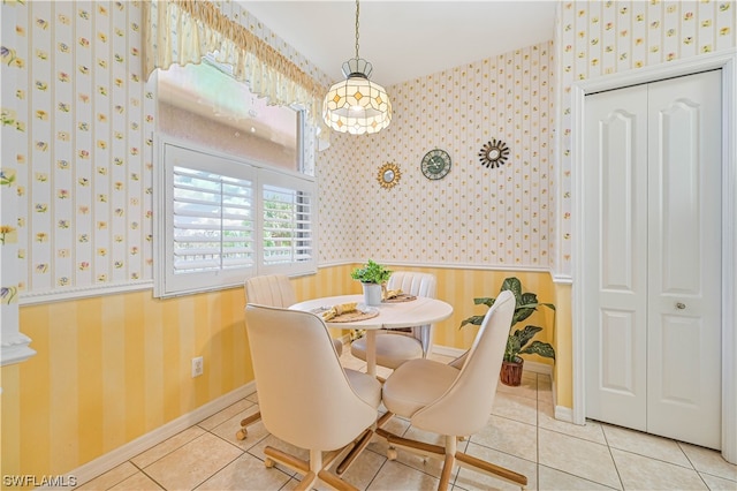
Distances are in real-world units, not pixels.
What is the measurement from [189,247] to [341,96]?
135cm

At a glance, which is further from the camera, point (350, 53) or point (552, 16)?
point (350, 53)

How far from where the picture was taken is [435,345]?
10.4 ft

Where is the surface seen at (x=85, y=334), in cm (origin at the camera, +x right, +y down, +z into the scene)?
(-140, 44, 146)

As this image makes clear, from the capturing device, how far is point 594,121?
192 cm

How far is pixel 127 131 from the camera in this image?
1.62 m

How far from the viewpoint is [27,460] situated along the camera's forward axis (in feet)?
4.24

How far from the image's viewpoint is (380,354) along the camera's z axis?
195cm

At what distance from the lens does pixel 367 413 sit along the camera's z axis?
125 cm

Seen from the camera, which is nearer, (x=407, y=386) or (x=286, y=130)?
(x=407, y=386)

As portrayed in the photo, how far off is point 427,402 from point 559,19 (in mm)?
2534

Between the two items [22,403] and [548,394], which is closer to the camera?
[22,403]

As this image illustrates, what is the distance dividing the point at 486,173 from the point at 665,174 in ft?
4.39

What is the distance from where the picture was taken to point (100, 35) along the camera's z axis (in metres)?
1.51

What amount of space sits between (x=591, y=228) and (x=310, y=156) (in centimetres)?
243

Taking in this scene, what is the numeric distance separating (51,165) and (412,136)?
9.49ft

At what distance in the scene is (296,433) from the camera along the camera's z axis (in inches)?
46.5

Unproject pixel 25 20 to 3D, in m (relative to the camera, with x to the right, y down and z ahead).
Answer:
(-1.50, -0.98, 1.29)

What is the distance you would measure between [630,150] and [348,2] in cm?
217

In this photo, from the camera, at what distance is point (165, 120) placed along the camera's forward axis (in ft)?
6.07

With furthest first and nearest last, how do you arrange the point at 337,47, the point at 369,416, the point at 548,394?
the point at 337,47
the point at 548,394
the point at 369,416

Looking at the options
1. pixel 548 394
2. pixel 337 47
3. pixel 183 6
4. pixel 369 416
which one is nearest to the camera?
pixel 369 416

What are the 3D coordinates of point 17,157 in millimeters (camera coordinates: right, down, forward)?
(-1518, -381, 1276)
